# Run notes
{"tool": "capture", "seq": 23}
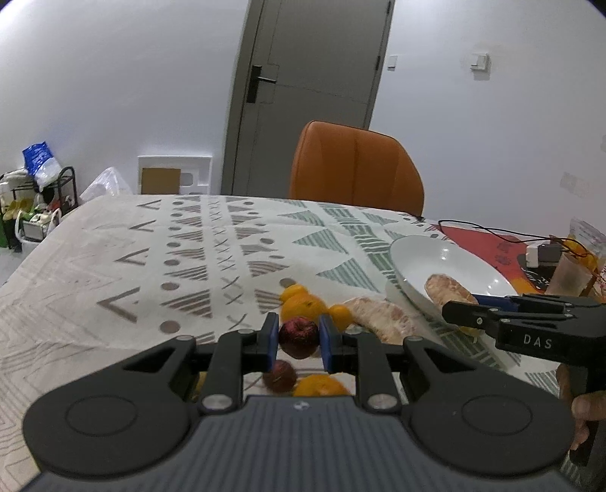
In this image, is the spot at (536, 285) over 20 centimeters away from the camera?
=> Yes.
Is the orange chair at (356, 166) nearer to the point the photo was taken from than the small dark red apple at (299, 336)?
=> No.
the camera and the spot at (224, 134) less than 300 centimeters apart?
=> Yes.
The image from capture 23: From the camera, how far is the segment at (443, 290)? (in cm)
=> About 22.1 centimeters.
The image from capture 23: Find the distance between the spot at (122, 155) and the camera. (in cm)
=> About 137.4 centimeters.
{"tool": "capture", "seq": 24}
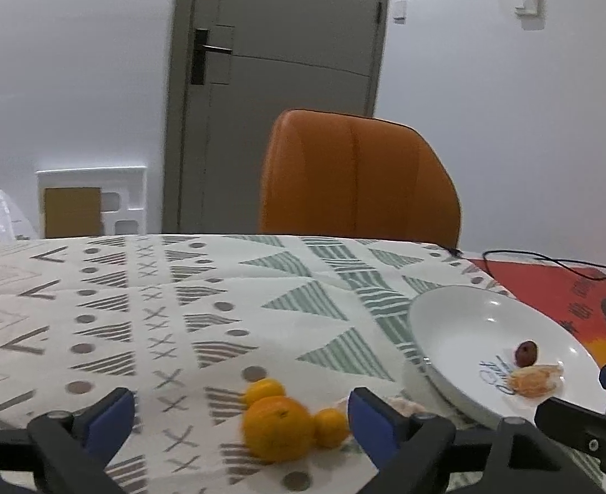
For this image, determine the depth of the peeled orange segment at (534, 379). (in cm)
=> About 30.8 centimeters.
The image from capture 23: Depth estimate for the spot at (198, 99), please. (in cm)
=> About 136.1 centimeters.
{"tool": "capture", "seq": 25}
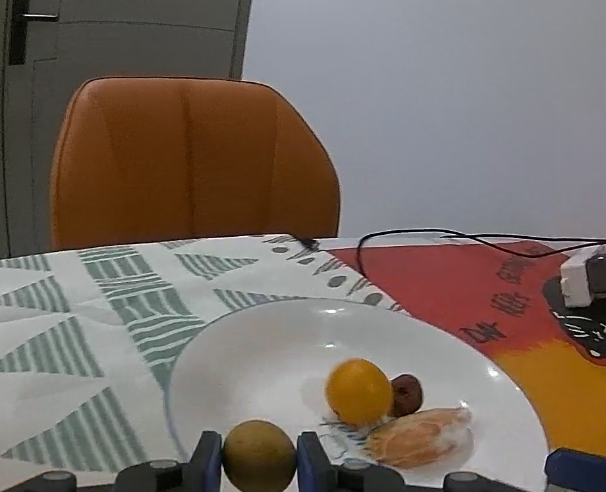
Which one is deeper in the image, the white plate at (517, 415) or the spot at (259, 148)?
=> The spot at (259, 148).
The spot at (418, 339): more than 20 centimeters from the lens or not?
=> Yes.
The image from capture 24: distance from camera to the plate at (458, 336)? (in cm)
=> About 37.6 centimeters.
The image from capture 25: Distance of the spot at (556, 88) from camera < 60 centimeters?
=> No.
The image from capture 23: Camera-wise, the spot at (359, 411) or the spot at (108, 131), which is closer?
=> The spot at (359, 411).
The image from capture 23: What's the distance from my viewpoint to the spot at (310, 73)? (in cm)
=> About 144.1 centimeters.
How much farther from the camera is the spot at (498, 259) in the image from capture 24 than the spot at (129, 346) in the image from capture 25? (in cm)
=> 35.3 centimeters.
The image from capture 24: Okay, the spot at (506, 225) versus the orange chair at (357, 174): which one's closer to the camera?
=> The orange chair at (357, 174).
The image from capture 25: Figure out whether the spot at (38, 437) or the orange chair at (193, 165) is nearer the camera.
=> The spot at (38, 437).
